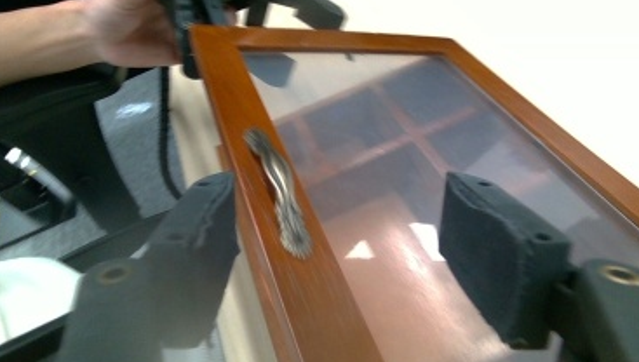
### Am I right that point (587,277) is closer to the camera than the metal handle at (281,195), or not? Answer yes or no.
yes

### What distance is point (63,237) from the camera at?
about 123.2 cm

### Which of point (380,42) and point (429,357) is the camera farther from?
point (380,42)

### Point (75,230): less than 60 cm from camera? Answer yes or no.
no

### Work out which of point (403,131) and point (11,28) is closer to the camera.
point (403,131)

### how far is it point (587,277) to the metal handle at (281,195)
about 8.9 cm

